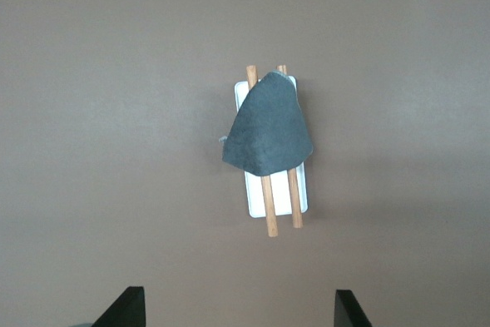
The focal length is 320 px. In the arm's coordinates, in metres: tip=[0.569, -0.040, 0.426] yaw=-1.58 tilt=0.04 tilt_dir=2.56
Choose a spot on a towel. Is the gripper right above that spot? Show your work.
Towel: at (266, 133)
Going straight down, the gripper lands at: (260, 193)
Error right in the image ≈ 0.014 m
Error up in the image ≈ 0.099 m
Image right, in the arm's axes = (cos(yaw), sin(yaw)) = (cos(-1.58), sin(-1.58)) = (-0.009, -1.000)
Image up, in the arm's axes = (-sin(yaw), cos(yaw)) = (1.000, -0.009)
Move = error right × image right + error up × image up = 0.014 × (-0.009, -1.000) + 0.099 × (1.000, -0.009) = (0.099, -0.015) m
New position = tip + move = (0.569, -0.040) + (0.099, -0.015) = (0.668, -0.055) m
Length of the move = √(0.099² + (-0.015)²) = 0.100 m
Lined up (within 0.02 m)? 0.100 ≥ 0.02, so no
